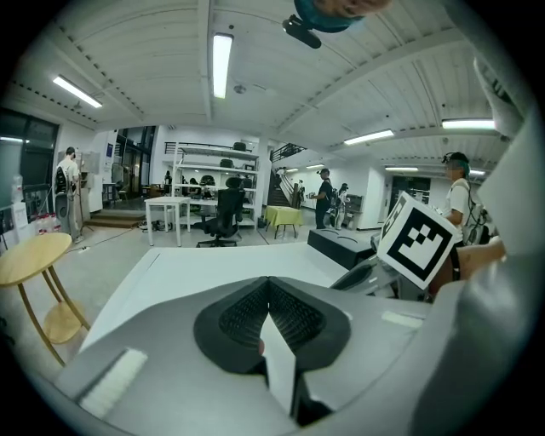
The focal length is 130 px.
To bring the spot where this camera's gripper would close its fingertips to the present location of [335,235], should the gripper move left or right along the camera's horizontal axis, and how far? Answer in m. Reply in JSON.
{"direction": "right", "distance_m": 0.274}

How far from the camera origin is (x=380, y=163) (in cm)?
395.0

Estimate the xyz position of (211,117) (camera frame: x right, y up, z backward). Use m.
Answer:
(-1.475, 2.524, -2.633)

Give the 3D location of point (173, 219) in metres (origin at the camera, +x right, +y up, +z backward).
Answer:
(-2.259, -0.085, -2.604)

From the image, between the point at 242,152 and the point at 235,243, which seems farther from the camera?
the point at 242,152

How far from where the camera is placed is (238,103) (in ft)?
7.313

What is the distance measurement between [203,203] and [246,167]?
1.348m

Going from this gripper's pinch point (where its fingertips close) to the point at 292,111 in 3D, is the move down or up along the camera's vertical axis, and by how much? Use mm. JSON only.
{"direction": "up", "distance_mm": 2427}

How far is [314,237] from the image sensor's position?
1.743 ft

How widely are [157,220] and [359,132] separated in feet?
18.281

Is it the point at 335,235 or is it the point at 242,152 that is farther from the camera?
the point at 242,152

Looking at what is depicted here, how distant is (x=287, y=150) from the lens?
599.5 cm

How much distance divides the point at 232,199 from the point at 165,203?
3.632ft

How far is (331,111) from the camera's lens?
2108 millimetres

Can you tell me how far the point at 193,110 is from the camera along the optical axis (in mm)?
2346

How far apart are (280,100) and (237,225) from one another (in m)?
2.594

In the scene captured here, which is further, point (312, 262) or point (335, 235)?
point (335, 235)

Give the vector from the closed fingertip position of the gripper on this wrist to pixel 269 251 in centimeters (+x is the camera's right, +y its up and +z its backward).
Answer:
(-0.8, -8.2, -36.0)

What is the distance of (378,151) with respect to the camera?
3.245 m

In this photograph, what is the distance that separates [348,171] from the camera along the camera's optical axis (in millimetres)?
4501

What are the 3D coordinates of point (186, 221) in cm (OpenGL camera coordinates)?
(-188.8, -14.1, -264.2)

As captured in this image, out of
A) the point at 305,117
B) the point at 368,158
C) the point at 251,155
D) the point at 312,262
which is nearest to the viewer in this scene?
the point at 312,262

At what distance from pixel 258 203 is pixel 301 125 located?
2.458 meters

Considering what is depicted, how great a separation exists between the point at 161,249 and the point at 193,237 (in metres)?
2.280

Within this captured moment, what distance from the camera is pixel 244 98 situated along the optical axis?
6.745 ft

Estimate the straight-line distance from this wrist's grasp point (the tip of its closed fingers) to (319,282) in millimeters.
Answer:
280

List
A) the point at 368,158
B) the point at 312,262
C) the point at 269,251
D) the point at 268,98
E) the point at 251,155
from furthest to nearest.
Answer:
the point at 368,158 → the point at 251,155 → the point at 268,98 → the point at 269,251 → the point at 312,262
